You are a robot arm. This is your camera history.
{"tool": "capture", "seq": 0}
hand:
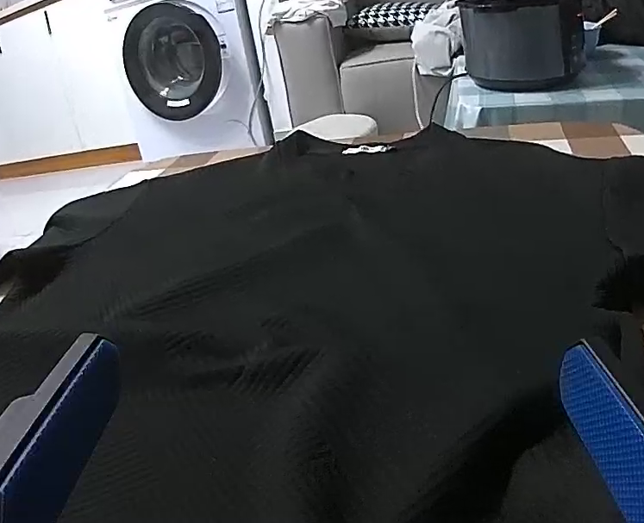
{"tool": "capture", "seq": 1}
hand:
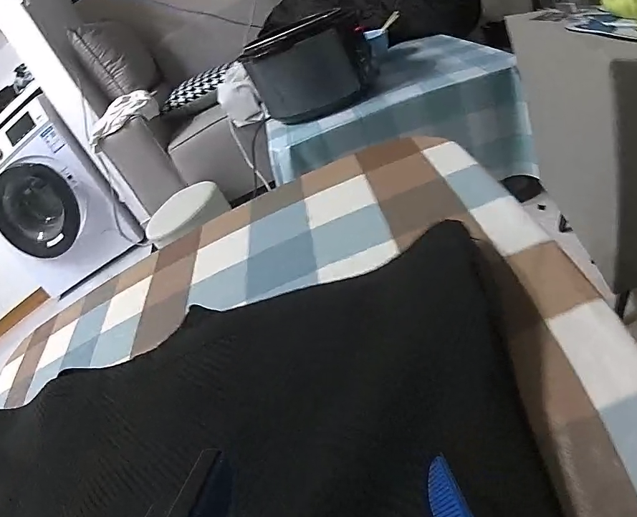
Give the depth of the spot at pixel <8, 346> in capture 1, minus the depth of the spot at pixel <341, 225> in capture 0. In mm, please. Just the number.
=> 1723
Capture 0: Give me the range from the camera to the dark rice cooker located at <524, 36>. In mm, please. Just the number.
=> 994
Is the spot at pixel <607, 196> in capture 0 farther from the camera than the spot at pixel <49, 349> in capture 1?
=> Nope
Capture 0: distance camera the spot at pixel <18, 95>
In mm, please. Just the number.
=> 2672
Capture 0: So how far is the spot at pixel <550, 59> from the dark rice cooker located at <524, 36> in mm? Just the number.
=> 79
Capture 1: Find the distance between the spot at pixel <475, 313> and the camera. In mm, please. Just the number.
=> 226
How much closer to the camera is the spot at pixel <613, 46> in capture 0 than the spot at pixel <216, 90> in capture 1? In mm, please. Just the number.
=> 388
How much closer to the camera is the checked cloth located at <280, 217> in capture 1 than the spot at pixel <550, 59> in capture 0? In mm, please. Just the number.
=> 548
